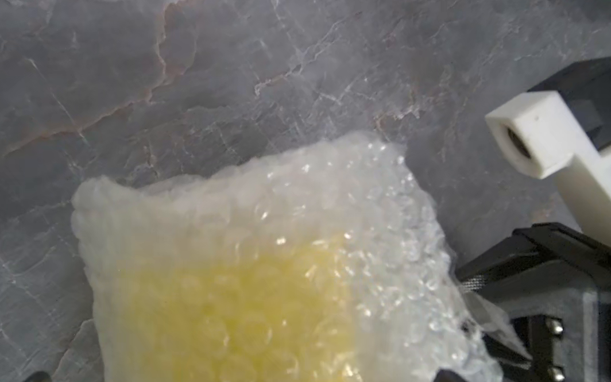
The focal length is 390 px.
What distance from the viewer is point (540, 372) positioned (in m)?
0.205

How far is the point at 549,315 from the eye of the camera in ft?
0.645

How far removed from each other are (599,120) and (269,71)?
149 mm

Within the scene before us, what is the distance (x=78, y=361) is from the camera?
152 mm

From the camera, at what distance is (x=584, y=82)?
0.609ft

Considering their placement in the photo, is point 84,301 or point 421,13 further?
point 421,13

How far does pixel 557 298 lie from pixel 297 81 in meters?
0.154

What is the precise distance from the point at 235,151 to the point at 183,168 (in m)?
0.028

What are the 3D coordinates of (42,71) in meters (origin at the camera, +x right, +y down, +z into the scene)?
(-0.117, -0.050, 0.151)

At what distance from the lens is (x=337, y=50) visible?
0.764 ft

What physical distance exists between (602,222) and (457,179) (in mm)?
80

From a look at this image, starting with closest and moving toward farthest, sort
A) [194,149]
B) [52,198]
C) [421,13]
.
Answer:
[52,198], [194,149], [421,13]

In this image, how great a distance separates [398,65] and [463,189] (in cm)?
8.7

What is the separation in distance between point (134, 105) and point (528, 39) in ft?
0.988

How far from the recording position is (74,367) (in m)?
0.151

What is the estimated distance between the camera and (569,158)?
0.189 metres

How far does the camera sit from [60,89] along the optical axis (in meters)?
0.154

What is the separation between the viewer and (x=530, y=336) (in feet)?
0.685

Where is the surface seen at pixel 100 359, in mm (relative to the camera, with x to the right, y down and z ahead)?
(-88, 67, 156)

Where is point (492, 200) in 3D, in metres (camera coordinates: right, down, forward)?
(0.122, 0.005, 0.285)

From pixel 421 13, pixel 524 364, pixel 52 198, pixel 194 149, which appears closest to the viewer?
pixel 52 198

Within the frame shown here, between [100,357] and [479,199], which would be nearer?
[100,357]

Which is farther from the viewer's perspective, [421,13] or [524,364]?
[421,13]
